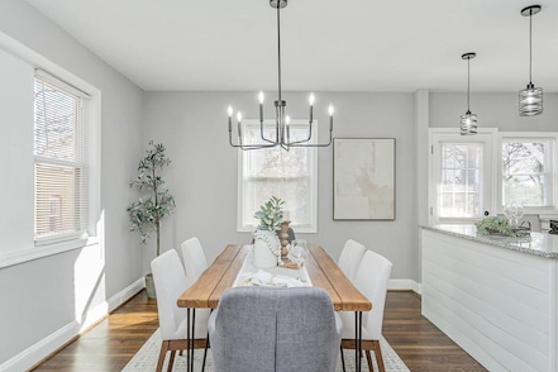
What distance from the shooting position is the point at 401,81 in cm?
448

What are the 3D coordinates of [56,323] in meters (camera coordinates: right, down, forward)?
(-1.76, 1.08, 2.99)

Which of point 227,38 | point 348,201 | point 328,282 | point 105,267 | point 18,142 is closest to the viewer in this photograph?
point 328,282

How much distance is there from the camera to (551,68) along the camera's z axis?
13.2 ft

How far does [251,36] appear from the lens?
320 centimetres

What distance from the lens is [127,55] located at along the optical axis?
368 centimetres

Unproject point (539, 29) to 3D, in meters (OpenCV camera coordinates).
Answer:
(2.08, -1.24, 3.10)

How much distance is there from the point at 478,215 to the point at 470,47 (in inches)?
90.5

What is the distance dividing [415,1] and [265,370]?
2.51 meters

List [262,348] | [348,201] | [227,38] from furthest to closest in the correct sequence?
[348,201] > [227,38] > [262,348]

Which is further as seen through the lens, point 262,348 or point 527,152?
point 527,152

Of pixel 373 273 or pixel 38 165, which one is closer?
pixel 373 273

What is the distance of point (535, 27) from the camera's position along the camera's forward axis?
10.0 feet

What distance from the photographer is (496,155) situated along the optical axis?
489cm

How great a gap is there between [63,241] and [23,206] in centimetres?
64

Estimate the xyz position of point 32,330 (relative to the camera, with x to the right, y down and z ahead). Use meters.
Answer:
(-1.75, 1.03, 2.69)

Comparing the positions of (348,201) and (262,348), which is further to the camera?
(348,201)

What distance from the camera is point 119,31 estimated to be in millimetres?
3144

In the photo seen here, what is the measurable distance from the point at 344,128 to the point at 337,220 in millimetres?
1174

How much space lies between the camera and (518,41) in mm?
3316

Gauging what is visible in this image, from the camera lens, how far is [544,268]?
210 centimetres

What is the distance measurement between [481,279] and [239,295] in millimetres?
2074

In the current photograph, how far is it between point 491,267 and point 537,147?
3.22 metres
